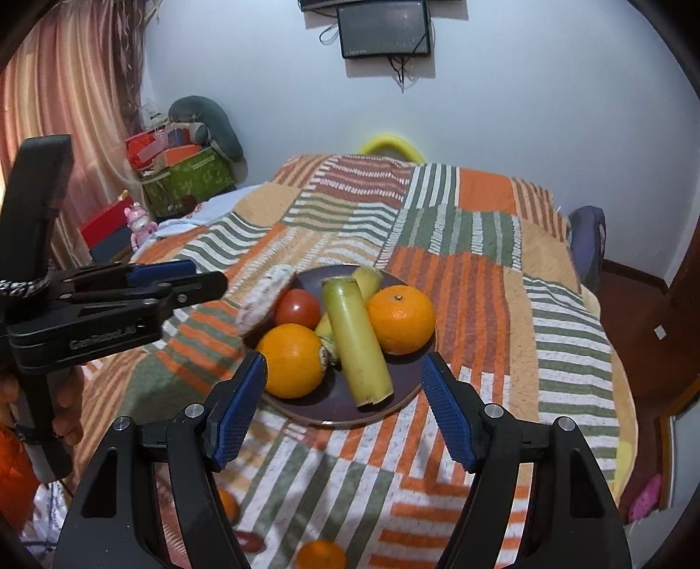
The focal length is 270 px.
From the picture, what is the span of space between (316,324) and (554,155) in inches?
53.68

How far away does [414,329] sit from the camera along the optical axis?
0.733ft

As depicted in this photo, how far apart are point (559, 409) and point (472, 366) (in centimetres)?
10.8

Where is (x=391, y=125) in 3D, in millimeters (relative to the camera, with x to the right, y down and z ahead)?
(231, -780, 1102)

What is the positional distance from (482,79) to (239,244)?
1.199m

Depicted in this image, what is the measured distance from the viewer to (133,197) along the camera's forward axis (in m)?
1.236

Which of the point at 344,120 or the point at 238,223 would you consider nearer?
the point at 238,223

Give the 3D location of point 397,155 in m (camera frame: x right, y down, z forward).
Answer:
(0.267, -0.651, 1.178)

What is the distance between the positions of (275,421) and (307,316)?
0.335ft

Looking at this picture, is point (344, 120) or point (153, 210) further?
point (153, 210)

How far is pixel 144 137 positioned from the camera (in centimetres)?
117.4

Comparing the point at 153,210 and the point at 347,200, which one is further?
the point at 153,210

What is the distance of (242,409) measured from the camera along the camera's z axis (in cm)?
8.2

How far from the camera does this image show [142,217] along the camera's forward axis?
2.528 feet

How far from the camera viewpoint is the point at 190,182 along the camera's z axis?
1252mm

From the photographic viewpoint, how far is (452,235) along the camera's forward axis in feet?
1.262

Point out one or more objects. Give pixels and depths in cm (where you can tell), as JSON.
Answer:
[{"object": "red tomato", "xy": [297, 309], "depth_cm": 25.3}, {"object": "small orange", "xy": [321, 555]}, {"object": "grey pillow", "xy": [205, 127], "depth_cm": 120.7}]

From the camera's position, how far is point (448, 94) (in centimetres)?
90.2
